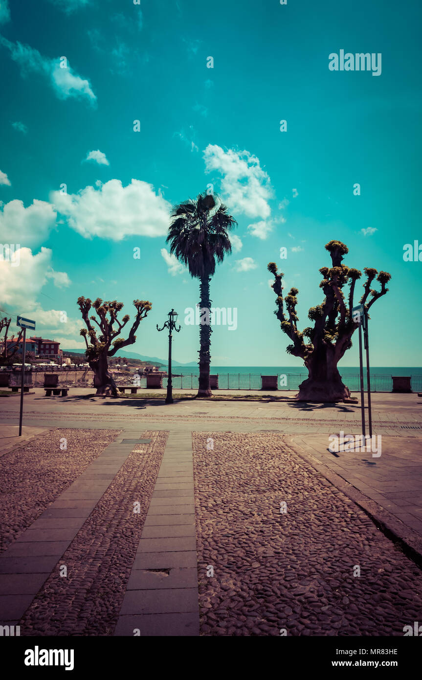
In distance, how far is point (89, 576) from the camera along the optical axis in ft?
10.2

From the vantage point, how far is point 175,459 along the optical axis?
281 inches

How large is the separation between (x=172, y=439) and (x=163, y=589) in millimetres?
6295

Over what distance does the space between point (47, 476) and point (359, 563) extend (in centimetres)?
493

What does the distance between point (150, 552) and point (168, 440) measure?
5551 mm

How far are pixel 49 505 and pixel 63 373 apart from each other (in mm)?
51230

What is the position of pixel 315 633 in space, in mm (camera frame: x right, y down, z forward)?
(685, 1919, 2373)

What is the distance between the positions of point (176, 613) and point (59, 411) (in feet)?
46.4

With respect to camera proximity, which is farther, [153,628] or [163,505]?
[163,505]

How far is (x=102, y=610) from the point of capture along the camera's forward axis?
2617 millimetres

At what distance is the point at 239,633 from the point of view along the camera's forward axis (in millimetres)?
2352

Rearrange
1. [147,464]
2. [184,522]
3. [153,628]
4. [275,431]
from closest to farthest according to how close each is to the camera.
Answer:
[153,628] < [184,522] < [147,464] < [275,431]

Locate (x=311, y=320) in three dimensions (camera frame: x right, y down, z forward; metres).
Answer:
(5.87, -1.15, 21.11)

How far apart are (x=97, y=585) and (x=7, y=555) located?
1.11 meters

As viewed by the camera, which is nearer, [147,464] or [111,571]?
[111,571]

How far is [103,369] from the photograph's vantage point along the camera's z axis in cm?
2333

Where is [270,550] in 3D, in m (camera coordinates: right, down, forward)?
(0.58, 2.03, 3.51)

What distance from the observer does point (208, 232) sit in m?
23.9

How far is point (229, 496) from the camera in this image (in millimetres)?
4996

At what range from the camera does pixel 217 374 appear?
29.6 metres

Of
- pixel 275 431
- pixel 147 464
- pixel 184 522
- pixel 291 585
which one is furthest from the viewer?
pixel 275 431

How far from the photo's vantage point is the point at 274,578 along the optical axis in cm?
303

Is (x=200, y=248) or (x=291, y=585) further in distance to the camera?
(x=200, y=248)
